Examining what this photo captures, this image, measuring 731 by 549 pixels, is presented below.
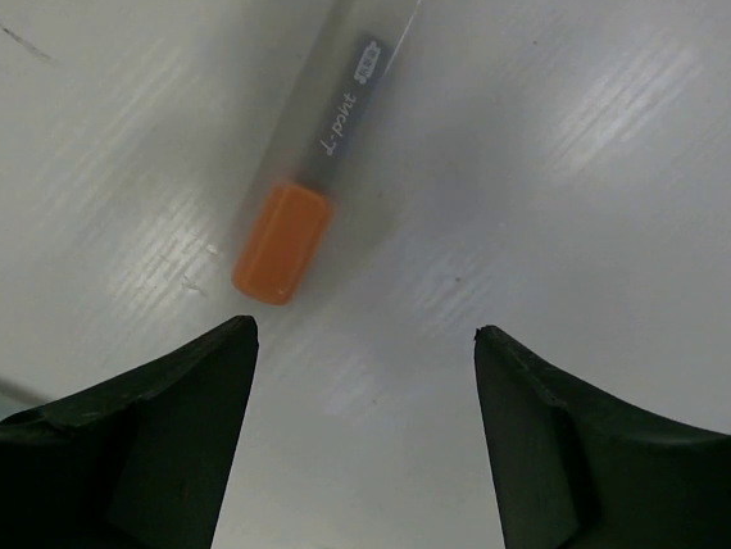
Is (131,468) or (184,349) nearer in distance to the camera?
(131,468)

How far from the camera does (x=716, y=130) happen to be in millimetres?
200

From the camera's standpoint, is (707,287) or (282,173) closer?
(282,173)

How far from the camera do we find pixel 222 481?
0.123 m

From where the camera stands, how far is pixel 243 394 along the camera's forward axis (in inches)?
5.44

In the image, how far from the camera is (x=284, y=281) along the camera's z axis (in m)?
0.183

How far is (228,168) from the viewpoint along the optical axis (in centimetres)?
17.9

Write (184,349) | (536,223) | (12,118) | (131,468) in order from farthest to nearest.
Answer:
(536,223) > (12,118) > (184,349) > (131,468)

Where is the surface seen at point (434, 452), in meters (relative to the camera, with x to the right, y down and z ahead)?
(0.032, 0.082, 0.232)

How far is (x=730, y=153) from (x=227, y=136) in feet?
0.665

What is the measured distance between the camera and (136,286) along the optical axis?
188 millimetres

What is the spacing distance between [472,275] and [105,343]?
0.145m

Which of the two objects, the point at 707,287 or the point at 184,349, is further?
the point at 707,287

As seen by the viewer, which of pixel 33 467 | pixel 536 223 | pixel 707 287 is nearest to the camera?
pixel 33 467

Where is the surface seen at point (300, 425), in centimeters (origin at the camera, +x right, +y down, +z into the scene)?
(-2.8, 6.5, 21.7)

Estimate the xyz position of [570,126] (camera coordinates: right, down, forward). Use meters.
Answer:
(0.079, -0.057, 0.191)

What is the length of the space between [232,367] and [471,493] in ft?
0.541

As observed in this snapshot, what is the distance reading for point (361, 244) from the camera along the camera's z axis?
195 mm

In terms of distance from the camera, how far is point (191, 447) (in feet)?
0.337

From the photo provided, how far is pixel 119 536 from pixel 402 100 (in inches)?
6.03

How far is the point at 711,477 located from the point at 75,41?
0.192 metres

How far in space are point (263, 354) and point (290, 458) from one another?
52 mm

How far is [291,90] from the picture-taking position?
0.173 meters
